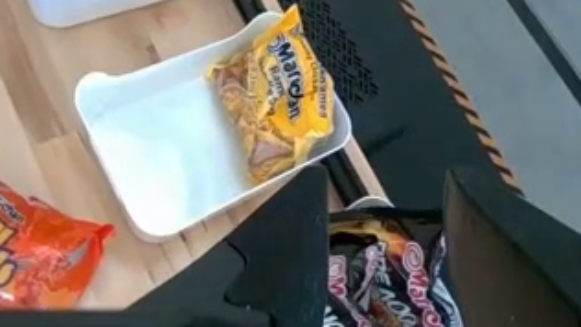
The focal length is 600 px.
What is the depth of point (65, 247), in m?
0.427
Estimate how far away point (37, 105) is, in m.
0.504
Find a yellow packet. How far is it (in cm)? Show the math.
Location: (274, 85)
Edges: (232, 115), (324, 72)
Apparent span = √((324 - 232)² + (115 - 72)²) = 102 px
True span ≈ 9.1 cm
Distance = focal length · true span / apparent span = 600 · 9.1 / 102 = 53.5 cm
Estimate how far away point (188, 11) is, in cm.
59.4
